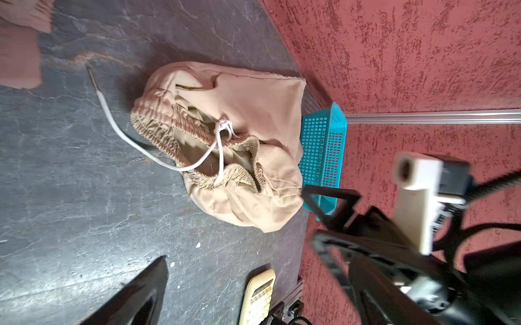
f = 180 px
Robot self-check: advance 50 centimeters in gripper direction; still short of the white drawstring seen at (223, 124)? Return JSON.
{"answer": false}
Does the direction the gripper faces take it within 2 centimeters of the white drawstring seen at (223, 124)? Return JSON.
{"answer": false}
